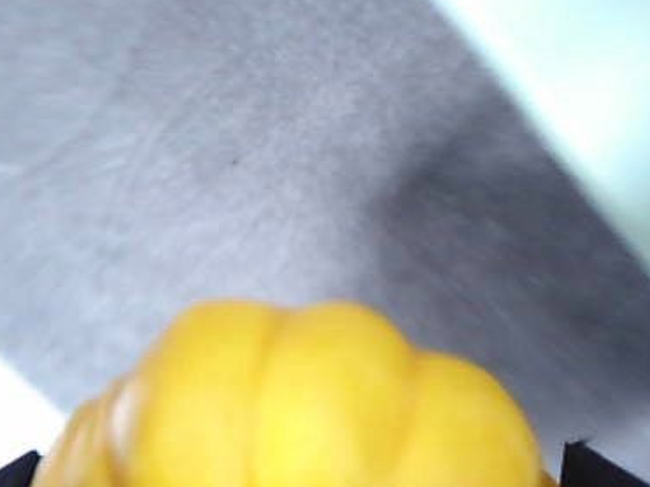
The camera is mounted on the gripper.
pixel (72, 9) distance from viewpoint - 7.0 in
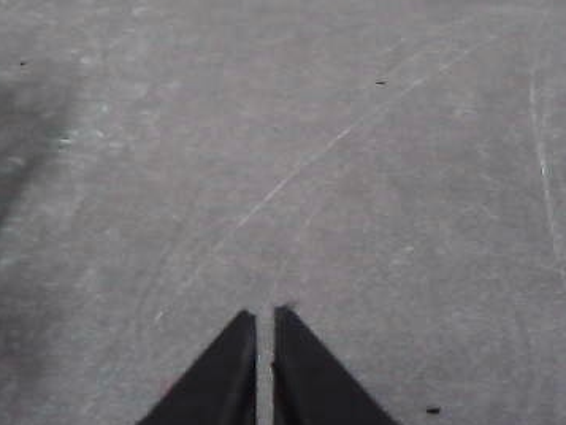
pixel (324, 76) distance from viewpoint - 17.6 in
